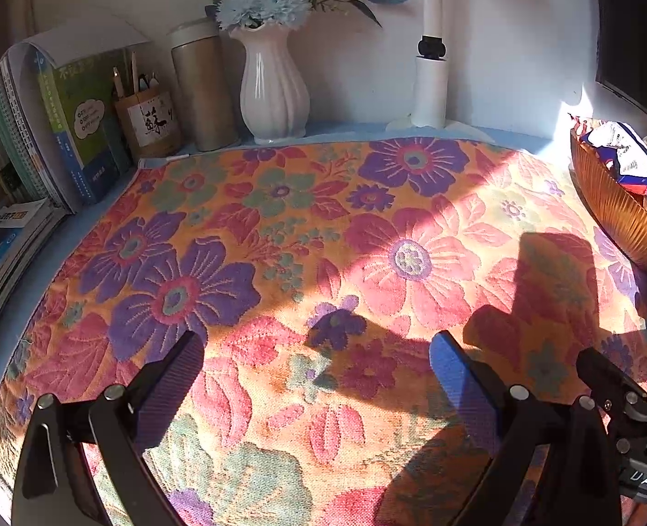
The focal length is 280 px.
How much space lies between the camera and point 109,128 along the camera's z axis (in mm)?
312

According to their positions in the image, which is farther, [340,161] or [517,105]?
[517,105]

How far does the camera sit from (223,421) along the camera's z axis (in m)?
0.12

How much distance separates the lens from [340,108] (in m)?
0.40

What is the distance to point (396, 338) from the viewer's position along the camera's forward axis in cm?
15.0

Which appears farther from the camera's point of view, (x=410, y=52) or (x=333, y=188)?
(x=410, y=52)

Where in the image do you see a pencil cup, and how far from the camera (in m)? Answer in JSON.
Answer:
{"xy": [149, 120], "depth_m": 0.329}

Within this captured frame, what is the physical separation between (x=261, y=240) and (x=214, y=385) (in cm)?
11.6

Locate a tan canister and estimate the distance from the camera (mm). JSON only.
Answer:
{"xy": [204, 90], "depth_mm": 299}

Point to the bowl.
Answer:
(622, 214)

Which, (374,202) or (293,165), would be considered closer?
(374,202)

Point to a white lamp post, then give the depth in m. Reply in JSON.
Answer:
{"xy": [430, 67], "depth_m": 0.276}

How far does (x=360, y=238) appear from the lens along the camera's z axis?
208 mm

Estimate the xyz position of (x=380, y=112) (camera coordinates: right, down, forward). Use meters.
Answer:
(0.092, -0.240, 0.403)

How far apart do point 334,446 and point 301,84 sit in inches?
14.92

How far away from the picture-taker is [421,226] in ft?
0.70

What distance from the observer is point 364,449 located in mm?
110

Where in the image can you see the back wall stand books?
(64, 136)

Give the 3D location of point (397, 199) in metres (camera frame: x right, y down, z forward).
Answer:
(0.066, -0.056, 0.240)

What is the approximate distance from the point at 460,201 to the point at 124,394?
0.27 meters

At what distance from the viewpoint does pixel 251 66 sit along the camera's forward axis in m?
0.28

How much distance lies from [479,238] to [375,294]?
103 millimetres
